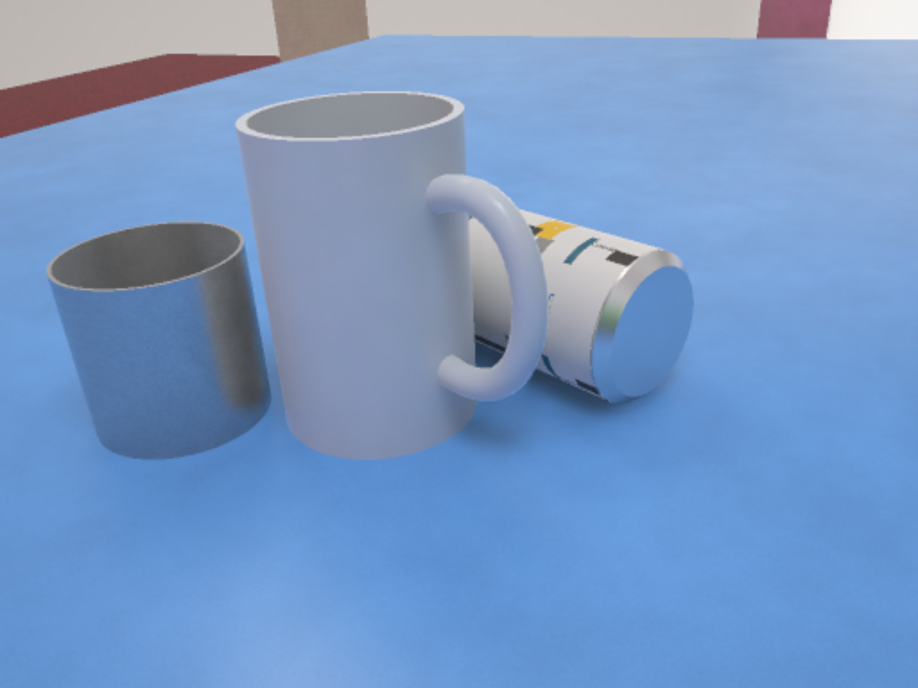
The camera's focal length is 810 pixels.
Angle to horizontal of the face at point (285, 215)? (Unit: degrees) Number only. 90
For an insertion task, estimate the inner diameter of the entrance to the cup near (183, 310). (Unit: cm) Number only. 6
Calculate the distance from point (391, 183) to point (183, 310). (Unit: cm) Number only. 8
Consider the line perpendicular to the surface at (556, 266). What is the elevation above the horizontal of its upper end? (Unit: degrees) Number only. 53
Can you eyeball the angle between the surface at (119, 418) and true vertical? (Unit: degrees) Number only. 1
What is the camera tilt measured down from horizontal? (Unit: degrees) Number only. 28
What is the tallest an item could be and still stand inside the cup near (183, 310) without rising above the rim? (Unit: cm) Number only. 6
